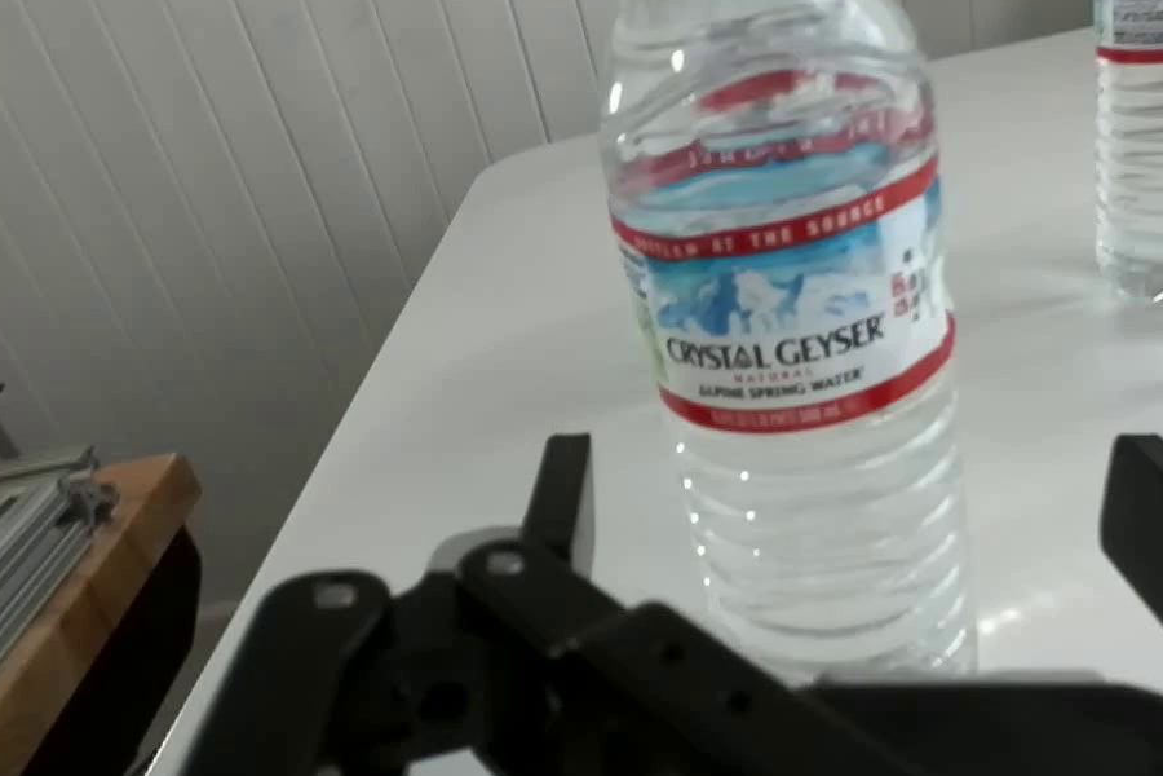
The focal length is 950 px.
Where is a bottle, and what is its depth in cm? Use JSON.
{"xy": [769, 146], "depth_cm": 15.2}
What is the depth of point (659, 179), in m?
0.160
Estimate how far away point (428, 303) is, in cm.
56.2
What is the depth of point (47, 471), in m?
0.464
